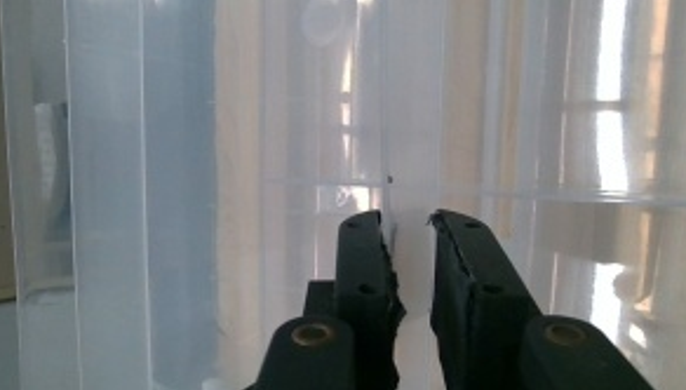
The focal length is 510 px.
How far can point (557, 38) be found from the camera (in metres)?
0.254

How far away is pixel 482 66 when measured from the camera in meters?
0.276

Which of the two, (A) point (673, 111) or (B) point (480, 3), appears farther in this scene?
(B) point (480, 3)

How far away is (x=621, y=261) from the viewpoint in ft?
0.773

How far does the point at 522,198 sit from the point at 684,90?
8.5 centimetres

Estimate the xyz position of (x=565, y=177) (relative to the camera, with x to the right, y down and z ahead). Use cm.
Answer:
(11.1, -0.9, 25.1)

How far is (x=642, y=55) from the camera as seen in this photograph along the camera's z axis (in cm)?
23.2

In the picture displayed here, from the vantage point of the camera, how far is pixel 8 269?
1128 mm

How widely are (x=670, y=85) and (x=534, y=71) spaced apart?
0.203ft

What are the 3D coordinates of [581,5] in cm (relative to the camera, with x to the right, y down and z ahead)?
(11.5, -9.1, 24.7)

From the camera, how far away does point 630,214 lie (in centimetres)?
23.5

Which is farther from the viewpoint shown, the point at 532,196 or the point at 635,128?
the point at 532,196

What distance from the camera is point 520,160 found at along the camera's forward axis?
0.263m

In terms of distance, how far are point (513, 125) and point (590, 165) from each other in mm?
44

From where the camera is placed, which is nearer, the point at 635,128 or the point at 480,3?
the point at 635,128

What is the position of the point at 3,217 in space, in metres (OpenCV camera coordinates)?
(-0.742, 0.050, 1.122)

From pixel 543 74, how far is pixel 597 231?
8.3 centimetres

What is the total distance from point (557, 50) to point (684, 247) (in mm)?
111

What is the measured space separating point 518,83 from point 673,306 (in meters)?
0.131

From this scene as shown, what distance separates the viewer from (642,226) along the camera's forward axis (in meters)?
0.232

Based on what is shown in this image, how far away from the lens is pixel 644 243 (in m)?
0.232
